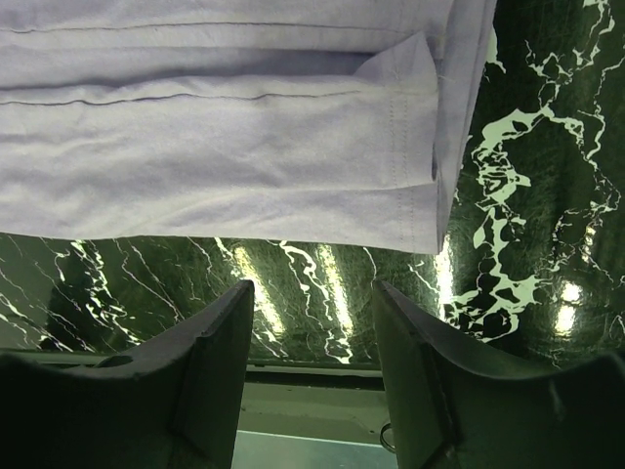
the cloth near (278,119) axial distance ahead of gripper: 3.4 in.
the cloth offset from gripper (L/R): 0.7 in to the left.
